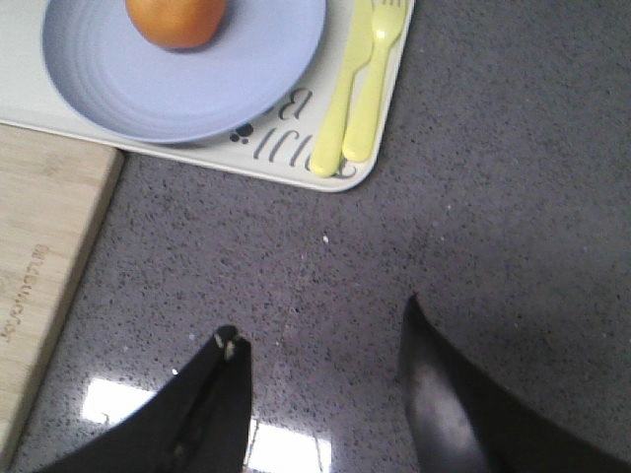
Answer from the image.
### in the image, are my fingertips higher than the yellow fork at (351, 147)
No

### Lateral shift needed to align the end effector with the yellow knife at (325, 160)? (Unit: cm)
Right by 0.5 cm

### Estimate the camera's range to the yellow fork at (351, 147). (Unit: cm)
36.3 cm

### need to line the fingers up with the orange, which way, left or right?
Left

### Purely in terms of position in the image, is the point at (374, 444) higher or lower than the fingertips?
Lower

